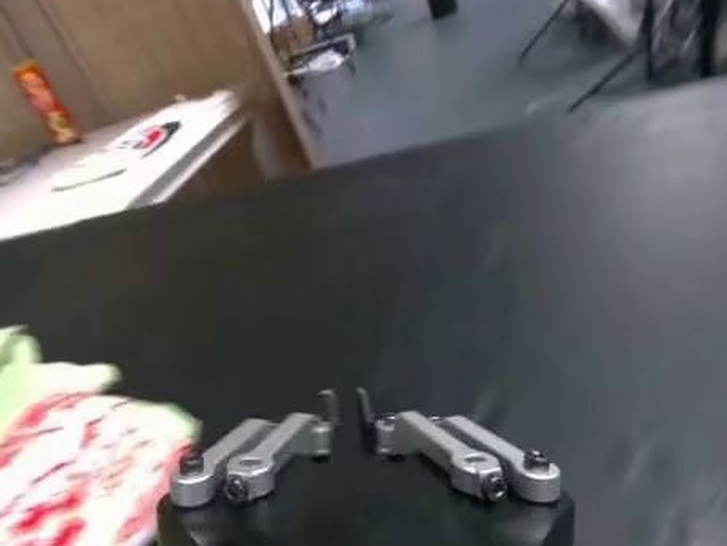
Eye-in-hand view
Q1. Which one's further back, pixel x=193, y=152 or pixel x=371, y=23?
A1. pixel x=371, y=23

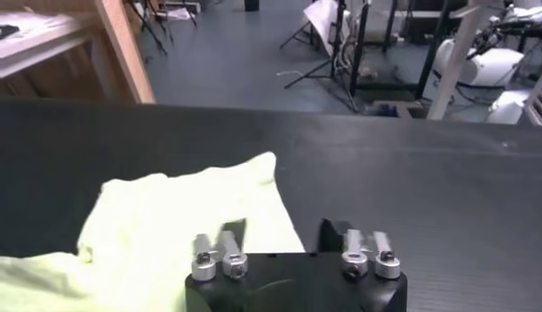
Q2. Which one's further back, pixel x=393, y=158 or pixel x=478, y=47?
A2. pixel x=478, y=47

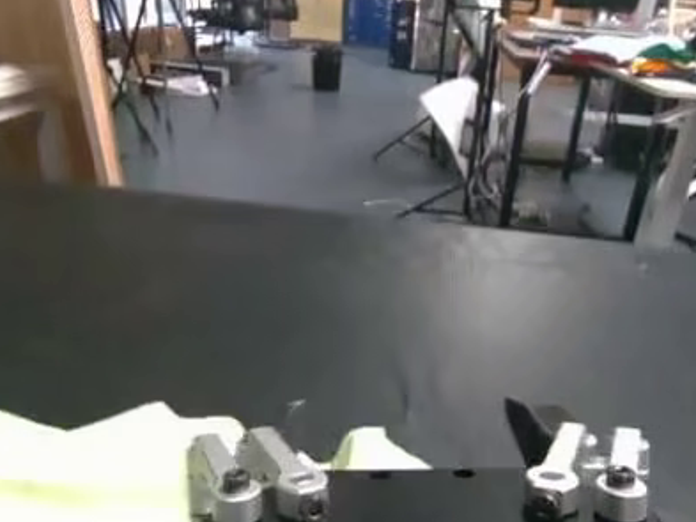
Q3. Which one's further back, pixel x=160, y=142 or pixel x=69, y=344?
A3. pixel x=160, y=142

